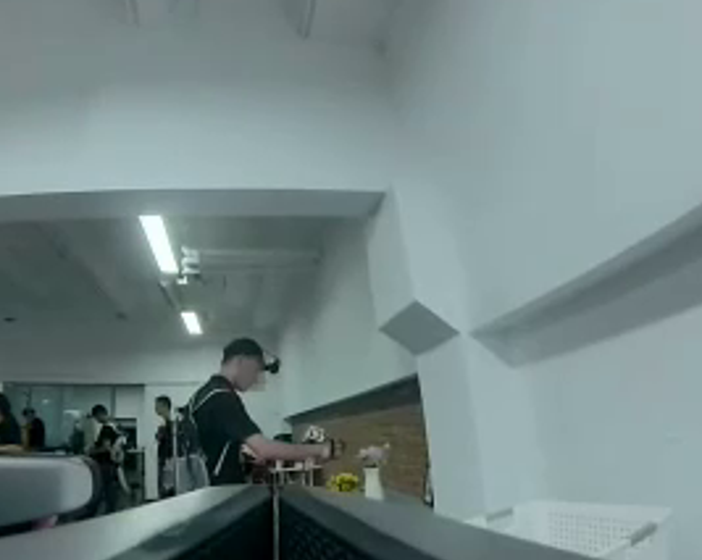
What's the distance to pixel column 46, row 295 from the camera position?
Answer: 503.2 centimeters
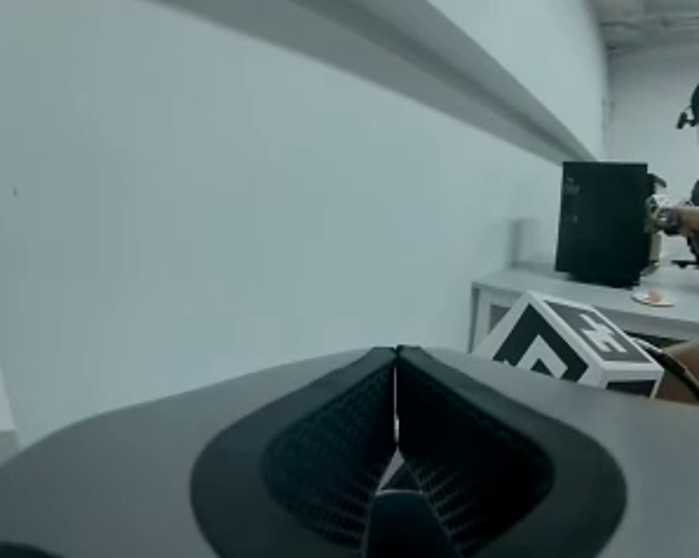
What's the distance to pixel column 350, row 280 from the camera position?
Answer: 80.1 centimeters
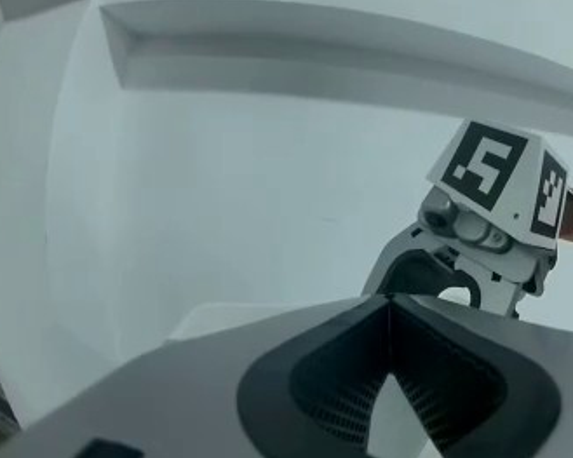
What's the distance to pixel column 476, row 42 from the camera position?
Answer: 38.7 centimeters
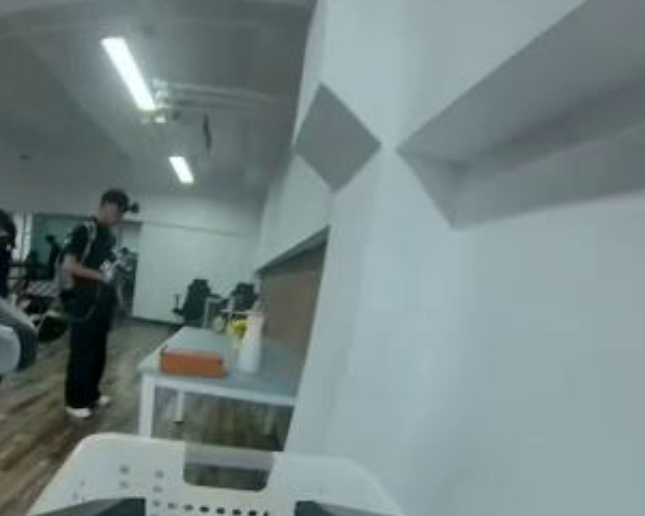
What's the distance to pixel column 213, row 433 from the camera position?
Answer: 223.4 centimeters
